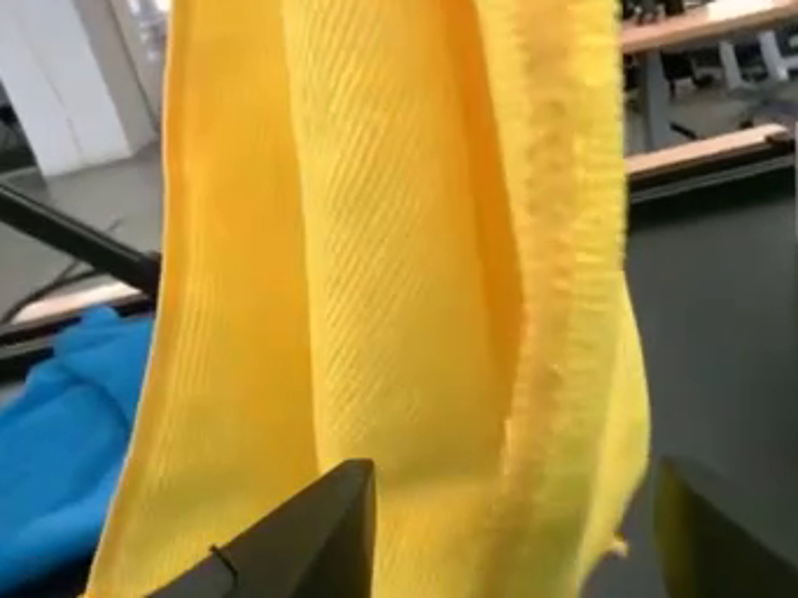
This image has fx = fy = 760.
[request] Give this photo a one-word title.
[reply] Cloth
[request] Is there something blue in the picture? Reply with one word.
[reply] Yes
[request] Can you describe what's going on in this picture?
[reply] A yellow piece of fabric hangs close to the camera, filling much of the view, with dark gripper fingers at the bottom edge. A crumpled blue cloth lies to the left, and there is a dark surface on the right. The background looks like an indoor workspace with a grey floor and a white pillar.
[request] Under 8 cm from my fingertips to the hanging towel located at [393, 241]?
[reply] yes
